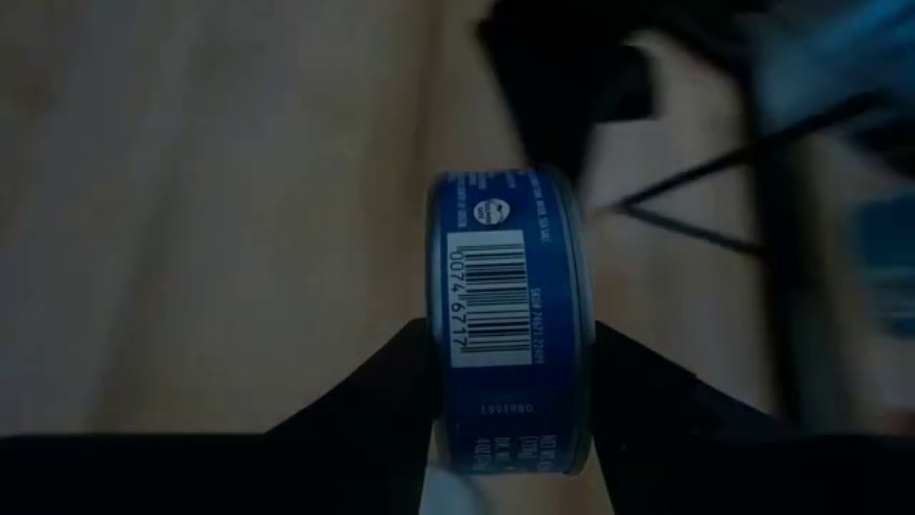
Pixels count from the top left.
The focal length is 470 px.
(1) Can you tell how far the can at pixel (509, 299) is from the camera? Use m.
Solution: 0.088 m.
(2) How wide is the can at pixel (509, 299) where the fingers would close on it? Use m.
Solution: The can at pixel (509, 299): about 0.031 m.
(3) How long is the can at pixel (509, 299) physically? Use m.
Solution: Probably 0.065 m.
